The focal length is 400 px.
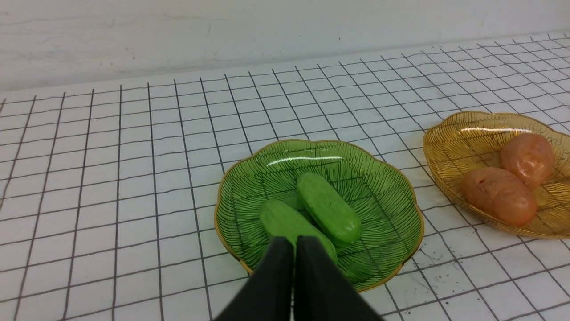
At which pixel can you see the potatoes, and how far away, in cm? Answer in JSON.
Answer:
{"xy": [499, 195], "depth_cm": 47.9}

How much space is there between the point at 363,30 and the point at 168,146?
487 millimetres

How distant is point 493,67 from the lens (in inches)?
32.84

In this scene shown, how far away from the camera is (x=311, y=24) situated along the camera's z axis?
805mm

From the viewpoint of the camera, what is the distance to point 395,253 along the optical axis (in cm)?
46.1

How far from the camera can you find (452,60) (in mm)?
853

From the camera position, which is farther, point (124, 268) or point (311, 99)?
point (311, 99)

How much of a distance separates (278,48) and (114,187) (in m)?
0.44

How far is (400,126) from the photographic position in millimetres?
669

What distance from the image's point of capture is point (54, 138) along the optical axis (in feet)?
2.02

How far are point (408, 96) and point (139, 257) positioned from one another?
535 millimetres

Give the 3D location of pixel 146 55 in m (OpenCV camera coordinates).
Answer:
(-0.262, -0.206, 0.754)

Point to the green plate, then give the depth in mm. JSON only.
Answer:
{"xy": [387, 191], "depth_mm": 531}

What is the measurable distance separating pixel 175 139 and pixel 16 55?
0.33 meters

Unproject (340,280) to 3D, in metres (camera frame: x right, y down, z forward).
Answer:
(0.012, 0.025, 0.089)

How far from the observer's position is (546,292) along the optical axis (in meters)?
0.45

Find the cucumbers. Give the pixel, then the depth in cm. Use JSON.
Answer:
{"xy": [329, 214], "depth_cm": 46.0}

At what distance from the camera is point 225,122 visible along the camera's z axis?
0.66 metres

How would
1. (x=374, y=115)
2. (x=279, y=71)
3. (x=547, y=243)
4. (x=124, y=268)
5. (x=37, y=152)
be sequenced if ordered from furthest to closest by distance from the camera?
(x=279, y=71)
(x=374, y=115)
(x=37, y=152)
(x=547, y=243)
(x=124, y=268)

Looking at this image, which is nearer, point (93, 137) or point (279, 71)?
point (93, 137)
